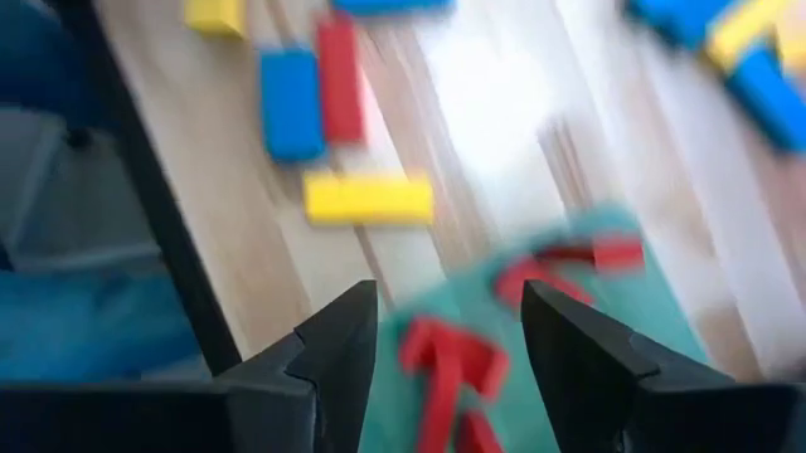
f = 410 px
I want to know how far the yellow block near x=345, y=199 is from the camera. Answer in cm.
24.5cm.
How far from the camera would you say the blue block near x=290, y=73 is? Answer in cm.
23.0cm.
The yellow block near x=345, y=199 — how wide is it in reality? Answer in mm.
28mm.
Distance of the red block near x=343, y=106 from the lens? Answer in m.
0.243m.
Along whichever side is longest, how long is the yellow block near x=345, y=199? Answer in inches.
3.0in.
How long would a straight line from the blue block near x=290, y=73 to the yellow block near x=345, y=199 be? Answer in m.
0.077m.
